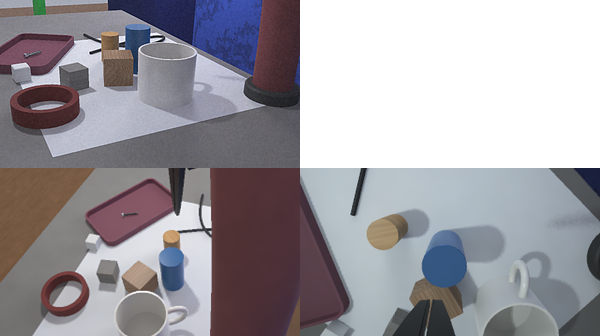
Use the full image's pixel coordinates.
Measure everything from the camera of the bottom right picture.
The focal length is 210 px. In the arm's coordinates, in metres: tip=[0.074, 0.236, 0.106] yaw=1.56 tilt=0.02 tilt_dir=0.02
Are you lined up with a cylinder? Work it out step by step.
Cylinder: at (444, 259)
Where the gripper would land: (440, 251)
Gap right in the image ~ 0.004 m
Gap up in the image ~ -0.009 m
Image right, in the arm's axes = (cos(yaw), sin(yaw)) = (cos(1.56), sin(1.56)) = (0.011, 1.000)
Image up, in the arm's axes = (-sin(yaw), cos(yaw)) = (-1.000, 0.011)
Move = gap right * image right + gap up * image up = 0.004 * (0.011, 1.000) + (-0.009) * (-1.000, 0.011) = (0.009, 0.004) m
Target = tip + move = (0.074, 0.236) + (0.009, 0.004) = (0.083, 0.240) m
Length of the move = sqrt(0.009**2 + 0.004**2) = 0.010 m
Lined up (within 0.02 m)? 0.010 < 0.02, so yes
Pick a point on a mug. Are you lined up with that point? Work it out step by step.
Mug: at (515, 326)
Where the gripper would land: (440, 251)
Gap right in the image ~ 0.108 m
Gap up in the image ~ -0.143 m
Image right, in the arm's axes = (cos(yaw), sin(yaw)) = (cos(1.56), sin(1.56)) = (0.011, 1.000)
Image up, in the arm's axes = (-sin(yaw), cos(yaw)) = (-1.000, 0.011)
Move = gap right * image right + gap up * image up = 0.108 * (0.011, 1.000) + (-0.143) * (-1.000, 0.011) = (0.144, 0.106) m
Target = tip + move = (0.074, 0.236) + (0.144, 0.106) = (0.218, 0.342) m
Length of the move = sqrt(0.144**2 + 0.106**2) = 0.179 m
Lined up (within 0.02 m)? 0.179 >= 0.02, so no
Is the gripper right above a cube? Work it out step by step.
Cube: at (436, 292)
Where the gripper would land: (440, 251)
Gap right in the image ~ -0.008 m
Gap up in the image ~ -0.063 m
Image right, in the arm's axes = (cos(yaw), sin(yaw)) = (cos(1.56), sin(1.56)) = (0.011, 1.000)
Image up, in the arm's axes = (-sin(yaw), cos(yaw)) = (-1.000, 0.011)
Move = gap right * image right + gap up * image up = -0.008 * (0.011, 1.000) + (-0.063) * (-1.000, 0.011) = (0.063, -0.009) m
Target = tip + move = (0.074, 0.236) + (0.063, -0.009) = (0.137, 0.227) m
Length of the move = sqrt(0.063**2 + (-0.009)**2) = 0.064 m
Lined up (within 0.02 m)? 0.064 >= 0.02, so no
